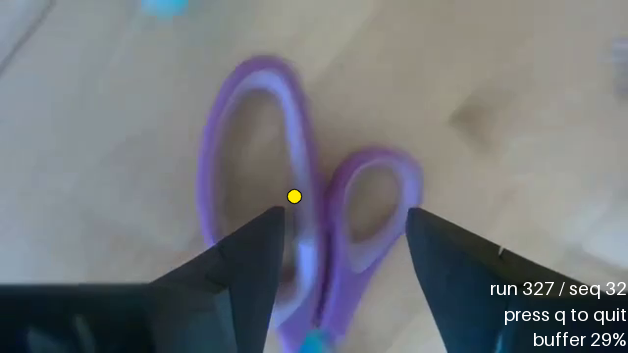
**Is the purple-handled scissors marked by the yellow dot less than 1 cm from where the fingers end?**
no

